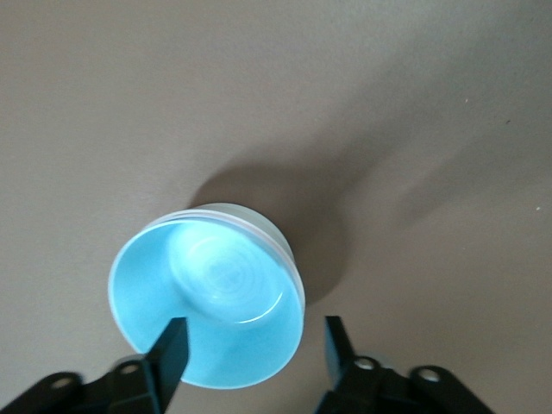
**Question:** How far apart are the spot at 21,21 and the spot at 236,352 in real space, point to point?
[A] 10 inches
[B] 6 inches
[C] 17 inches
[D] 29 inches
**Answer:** [A]

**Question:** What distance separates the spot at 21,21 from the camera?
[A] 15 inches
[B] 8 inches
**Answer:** [B]

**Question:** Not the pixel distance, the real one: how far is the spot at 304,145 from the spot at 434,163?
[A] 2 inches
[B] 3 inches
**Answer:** [B]

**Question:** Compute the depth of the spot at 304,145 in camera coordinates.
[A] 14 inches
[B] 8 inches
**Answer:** [B]

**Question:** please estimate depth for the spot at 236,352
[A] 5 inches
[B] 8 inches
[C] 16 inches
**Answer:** [B]

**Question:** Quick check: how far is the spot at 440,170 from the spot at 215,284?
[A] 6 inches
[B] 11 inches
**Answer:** [A]

